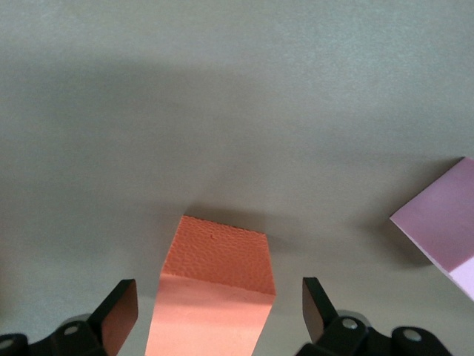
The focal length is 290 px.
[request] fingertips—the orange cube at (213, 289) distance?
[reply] 0.8 inches
